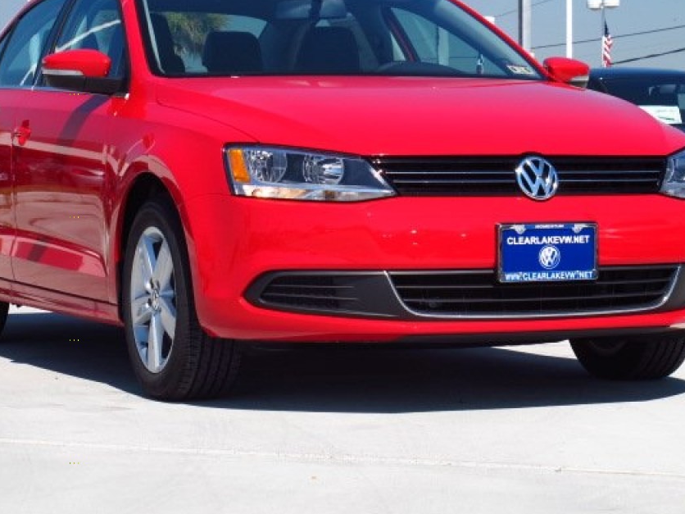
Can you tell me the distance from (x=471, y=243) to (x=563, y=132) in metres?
0.60

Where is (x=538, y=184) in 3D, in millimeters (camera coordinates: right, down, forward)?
(655, -241, 6614)

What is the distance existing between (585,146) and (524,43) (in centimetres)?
1976

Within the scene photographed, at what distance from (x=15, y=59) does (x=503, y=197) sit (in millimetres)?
3355

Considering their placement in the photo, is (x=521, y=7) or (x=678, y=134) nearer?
(x=678, y=134)

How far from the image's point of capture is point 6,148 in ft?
27.7

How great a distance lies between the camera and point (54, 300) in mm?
8077

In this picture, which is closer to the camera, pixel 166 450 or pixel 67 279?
pixel 166 450

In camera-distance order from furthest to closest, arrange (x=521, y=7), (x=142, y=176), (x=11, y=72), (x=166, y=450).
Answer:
(x=521, y=7) → (x=11, y=72) → (x=142, y=176) → (x=166, y=450)

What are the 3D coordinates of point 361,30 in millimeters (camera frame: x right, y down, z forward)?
(78, -913, 7991)

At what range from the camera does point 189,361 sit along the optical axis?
682 centimetres

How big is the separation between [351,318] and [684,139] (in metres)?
1.51

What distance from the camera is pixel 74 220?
25.3ft

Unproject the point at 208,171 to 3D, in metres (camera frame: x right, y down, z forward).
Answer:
(-0.45, -0.28, 6.60)

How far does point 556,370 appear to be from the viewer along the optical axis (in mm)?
8207

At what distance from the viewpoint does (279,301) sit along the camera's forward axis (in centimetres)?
658

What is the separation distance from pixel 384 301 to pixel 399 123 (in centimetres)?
61

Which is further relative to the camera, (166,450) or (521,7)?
(521,7)

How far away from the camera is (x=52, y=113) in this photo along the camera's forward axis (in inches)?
316

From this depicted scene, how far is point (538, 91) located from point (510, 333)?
1.19m

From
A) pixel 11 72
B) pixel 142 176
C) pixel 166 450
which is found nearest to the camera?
pixel 166 450

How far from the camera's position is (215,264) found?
6587 millimetres

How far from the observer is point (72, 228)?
25.5ft
